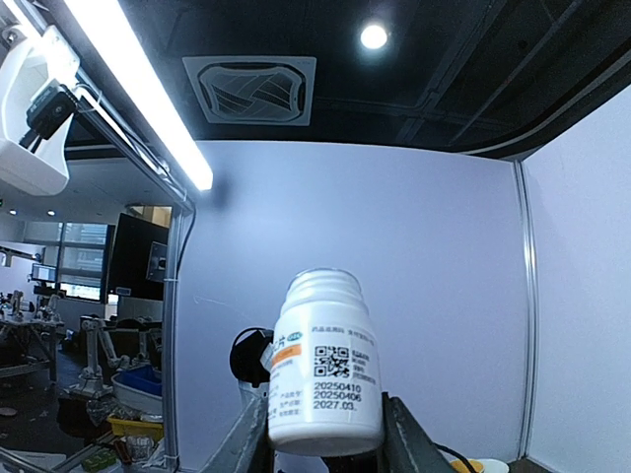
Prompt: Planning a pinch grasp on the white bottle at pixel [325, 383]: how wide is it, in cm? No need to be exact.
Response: 3 cm.

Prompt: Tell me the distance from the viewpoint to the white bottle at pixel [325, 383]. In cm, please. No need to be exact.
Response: 8 cm.

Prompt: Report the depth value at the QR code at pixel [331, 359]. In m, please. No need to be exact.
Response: 0.08 m.

